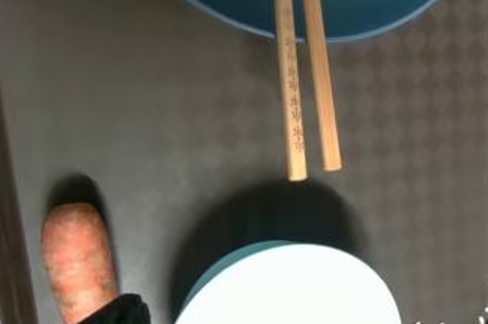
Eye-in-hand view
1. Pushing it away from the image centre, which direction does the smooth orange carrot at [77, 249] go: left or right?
left
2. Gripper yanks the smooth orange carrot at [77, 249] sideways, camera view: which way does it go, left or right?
right
